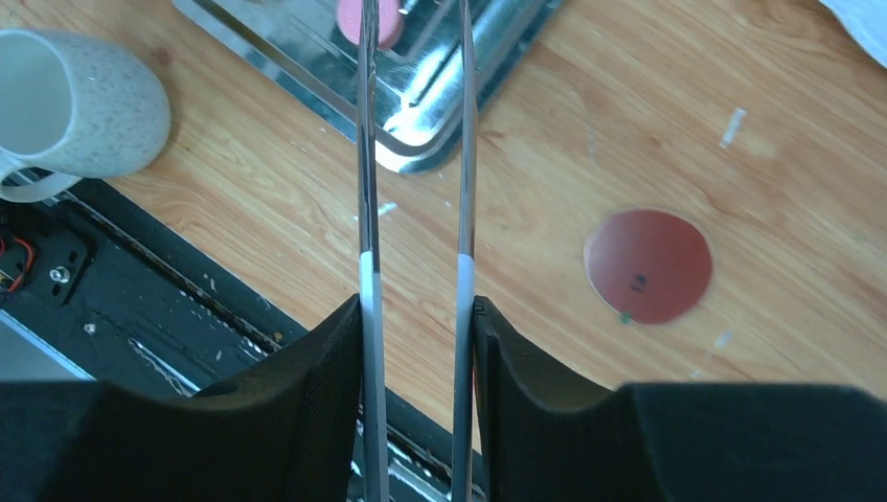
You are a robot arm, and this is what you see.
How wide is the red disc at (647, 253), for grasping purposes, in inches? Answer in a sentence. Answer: Side to side, the width of the red disc at (647, 253) is about 3.3 in.
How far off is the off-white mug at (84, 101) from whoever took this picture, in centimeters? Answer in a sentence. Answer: The estimated depth of the off-white mug at (84, 101) from the camera is 27.3 cm.
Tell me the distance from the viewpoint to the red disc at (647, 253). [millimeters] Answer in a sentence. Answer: Looking through the camera, the red disc at (647, 253) is about 311 mm away.
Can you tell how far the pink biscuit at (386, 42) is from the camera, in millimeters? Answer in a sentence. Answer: The camera is separated from the pink biscuit at (386, 42) by 315 mm.
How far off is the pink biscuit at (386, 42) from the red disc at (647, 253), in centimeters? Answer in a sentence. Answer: The actual distance between the red disc at (647, 253) and the pink biscuit at (386, 42) is close to 23.5 cm.
